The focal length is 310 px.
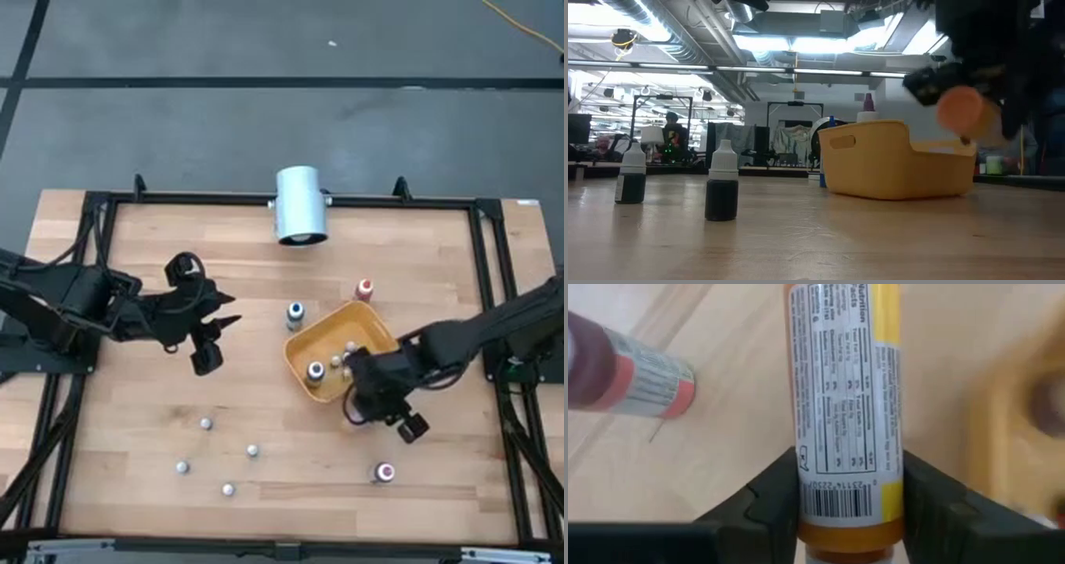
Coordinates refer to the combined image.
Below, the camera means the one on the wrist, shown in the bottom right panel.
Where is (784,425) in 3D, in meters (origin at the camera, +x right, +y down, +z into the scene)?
(-0.018, 0.000, 0.175)

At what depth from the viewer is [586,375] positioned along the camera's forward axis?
10.4cm

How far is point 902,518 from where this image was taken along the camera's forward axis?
0.289 ft

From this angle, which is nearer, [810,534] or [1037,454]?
[810,534]

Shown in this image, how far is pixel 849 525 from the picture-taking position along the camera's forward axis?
0.08 m

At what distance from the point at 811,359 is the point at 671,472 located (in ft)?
0.43

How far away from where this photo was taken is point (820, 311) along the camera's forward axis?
0.08 metres

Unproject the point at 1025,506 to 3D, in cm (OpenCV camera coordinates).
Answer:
(10.9, 4.3, 16.2)

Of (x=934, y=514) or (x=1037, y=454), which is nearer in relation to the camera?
(x=934, y=514)

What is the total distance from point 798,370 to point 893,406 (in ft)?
0.09

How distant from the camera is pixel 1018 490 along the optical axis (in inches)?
6.39

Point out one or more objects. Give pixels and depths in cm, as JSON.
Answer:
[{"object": "orange food coloring bottle", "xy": [844, 390], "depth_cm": 8.1}, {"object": "dark red bottle", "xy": [602, 365], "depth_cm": 10.8}]

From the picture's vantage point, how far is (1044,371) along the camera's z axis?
0.543ft

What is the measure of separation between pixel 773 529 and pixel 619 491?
156 mm

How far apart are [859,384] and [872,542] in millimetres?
42

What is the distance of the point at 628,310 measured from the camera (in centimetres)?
18.4

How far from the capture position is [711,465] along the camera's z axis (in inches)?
6.93
